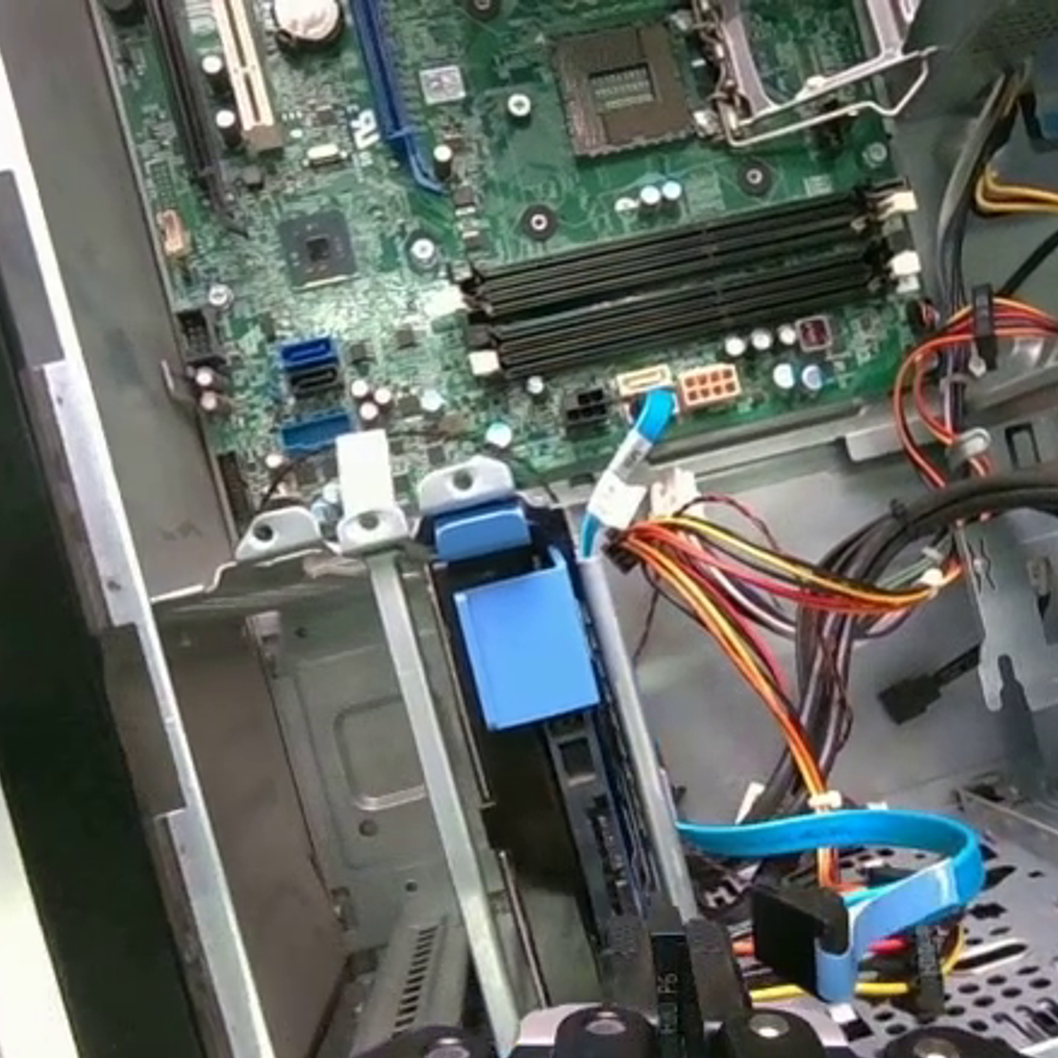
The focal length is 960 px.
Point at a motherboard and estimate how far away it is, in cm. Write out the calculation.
Pixel: (459, 227)
Opposite edges: (163, 261), (889, 166)
Size in pixels = √((889 − 163)² + (261 − 166)²) = 732 px
Physical size ≈ 24.1 cm
Depth = focal length × physical size ÷ size in pixels = 960 × 24.1 ÷ 732 = 31.6 cm
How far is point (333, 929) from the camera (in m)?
0.299
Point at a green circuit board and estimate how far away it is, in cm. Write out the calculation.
Pixel: (475, 61)
Opposite edges: (165, 265), (827, 196)
Size in pixels = √((827 − 165)² + (265 − 196)²) = 666 px
Physical size ≈ 21.6 cm
Depth = focal length × physical size ÷ size in pixels = 960 × 21.6 ÷ 666 = 31.1 cm
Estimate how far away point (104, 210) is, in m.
0.261
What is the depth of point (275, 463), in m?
0.295
